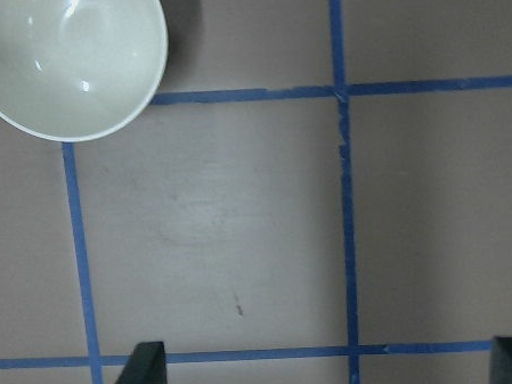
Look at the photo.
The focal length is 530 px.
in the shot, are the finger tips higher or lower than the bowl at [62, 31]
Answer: lower
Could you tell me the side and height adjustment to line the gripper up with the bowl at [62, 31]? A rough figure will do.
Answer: left 20 centimeters / up 13 centimeters
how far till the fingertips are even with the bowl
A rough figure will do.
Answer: 30 centimeters
